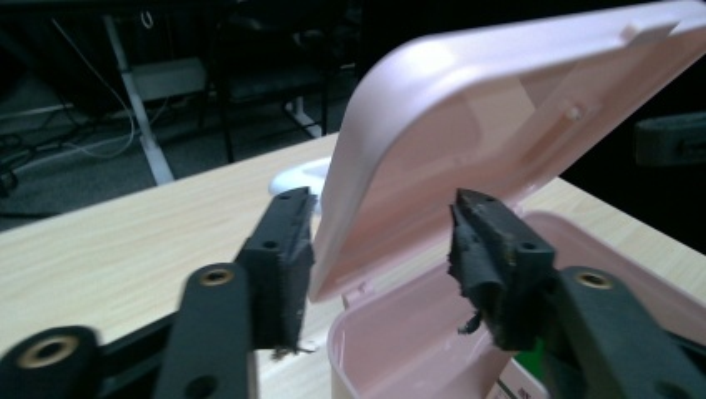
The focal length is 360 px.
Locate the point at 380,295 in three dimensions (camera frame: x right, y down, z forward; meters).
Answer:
(0.017, 0.058, 0.220)

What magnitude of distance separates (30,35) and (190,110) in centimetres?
68.2

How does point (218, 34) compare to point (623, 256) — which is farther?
point (218, 34)

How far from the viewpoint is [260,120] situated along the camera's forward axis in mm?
1911

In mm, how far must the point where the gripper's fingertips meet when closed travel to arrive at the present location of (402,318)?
161

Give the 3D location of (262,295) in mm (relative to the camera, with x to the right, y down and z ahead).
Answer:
(-19, 20, 75)

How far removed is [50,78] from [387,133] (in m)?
2.025

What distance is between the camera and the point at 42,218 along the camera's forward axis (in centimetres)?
127.6

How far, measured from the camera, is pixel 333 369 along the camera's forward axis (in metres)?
0.187

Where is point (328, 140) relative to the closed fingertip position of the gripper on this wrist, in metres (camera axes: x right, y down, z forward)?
(-0.050, -0.107, 0.494)

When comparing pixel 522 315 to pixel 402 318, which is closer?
pixel 522 315

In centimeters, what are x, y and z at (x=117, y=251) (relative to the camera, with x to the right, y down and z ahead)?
(-26.1, 5.8, 39.7)

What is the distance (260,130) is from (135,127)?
601mm

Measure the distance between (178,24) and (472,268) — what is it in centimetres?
184.6

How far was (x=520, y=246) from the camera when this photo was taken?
7.4cm

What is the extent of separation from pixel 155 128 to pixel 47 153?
446 millimetres

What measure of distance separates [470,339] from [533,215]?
0.130 meters

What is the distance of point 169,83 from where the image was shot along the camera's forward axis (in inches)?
58.31

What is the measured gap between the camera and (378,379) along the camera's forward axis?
0.965 ft

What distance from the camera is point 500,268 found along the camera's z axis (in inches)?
3.08

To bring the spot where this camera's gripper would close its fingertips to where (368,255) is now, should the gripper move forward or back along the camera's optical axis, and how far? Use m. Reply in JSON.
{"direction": "forward", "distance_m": 0.101}

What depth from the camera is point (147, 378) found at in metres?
0.060

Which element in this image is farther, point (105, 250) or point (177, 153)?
point (177, 153)

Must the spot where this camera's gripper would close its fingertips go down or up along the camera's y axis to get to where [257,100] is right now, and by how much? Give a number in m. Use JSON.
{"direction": "up", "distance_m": 0.358}

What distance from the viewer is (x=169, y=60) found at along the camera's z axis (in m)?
1.560

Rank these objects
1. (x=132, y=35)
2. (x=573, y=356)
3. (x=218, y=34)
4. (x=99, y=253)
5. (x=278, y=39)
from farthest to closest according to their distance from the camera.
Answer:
(x=132, y=35) → (x=278, y=39) → (x=218, y=34) → (x=99, y=253) → (x=573, y=356)

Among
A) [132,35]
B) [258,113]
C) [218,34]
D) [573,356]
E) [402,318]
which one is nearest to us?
[573,356]
